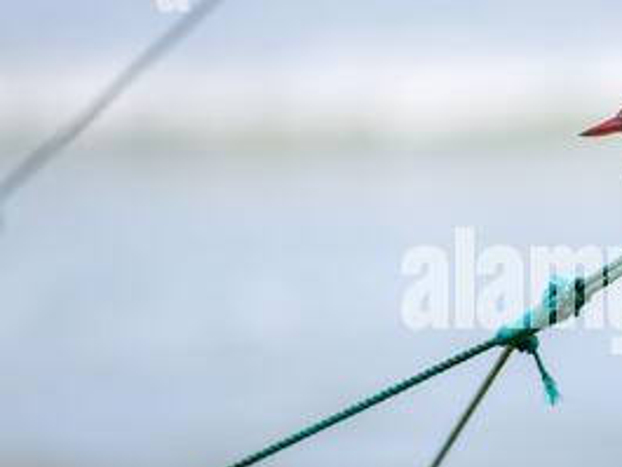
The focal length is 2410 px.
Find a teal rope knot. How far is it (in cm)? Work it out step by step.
Pixel: (543, 317)
Edge pixels: (543, 388), (566, 280)
Apparent span = √((566 − 543)² + (388 − 280)²) = 110 px
Real span ≈ 11.4 cm
Distance from the camera = focal length × real span / apparent span = 2410 × 11.4 / 110 = 249.8 cm
